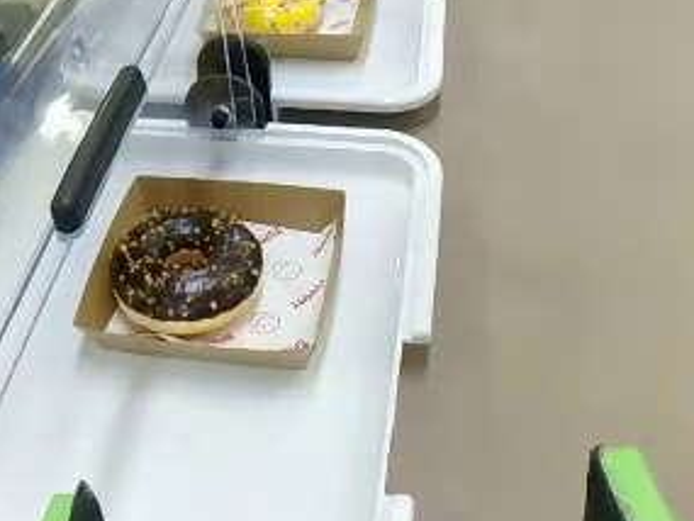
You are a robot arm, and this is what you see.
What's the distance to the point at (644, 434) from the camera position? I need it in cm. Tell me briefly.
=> The point at (644, 434) lies at roughly 51.0 cm from the camera.
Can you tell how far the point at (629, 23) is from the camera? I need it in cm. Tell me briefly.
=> Looking through the camera, the point at (629, 23) is about 84.7 cm away.
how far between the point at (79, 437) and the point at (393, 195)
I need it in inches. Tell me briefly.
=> The real-world distance between the point at (79, 437) and the point at (393, 195) is approximately 11.1 in.
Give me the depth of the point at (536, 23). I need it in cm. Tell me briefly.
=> The point at (536, 23) lies at roughly 83.1 cm from the camera.
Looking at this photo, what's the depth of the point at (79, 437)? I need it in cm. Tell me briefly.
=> Seen from the camera, the point at (79, 437) lies at a depth of 45.8 cm.
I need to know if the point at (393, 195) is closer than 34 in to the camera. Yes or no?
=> yes
